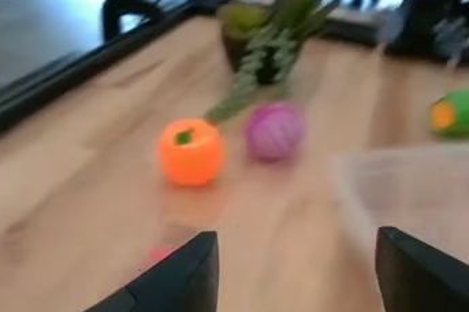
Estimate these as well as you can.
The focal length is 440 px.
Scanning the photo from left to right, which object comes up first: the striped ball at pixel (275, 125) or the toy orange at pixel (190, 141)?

The toy orange

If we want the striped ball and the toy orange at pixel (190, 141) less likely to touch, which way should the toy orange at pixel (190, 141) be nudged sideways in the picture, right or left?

Left

